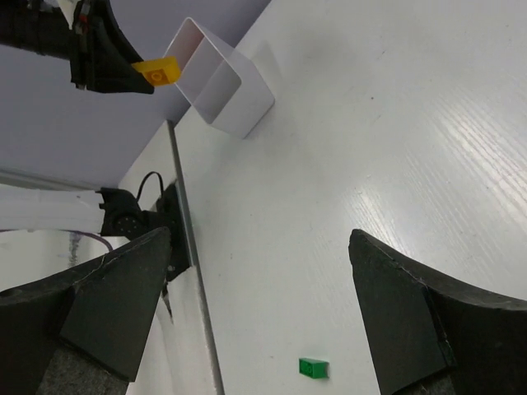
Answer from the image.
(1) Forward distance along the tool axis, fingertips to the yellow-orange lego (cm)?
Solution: approx. 34.3 centimetres
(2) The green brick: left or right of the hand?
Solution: right
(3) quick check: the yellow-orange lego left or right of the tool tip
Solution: left
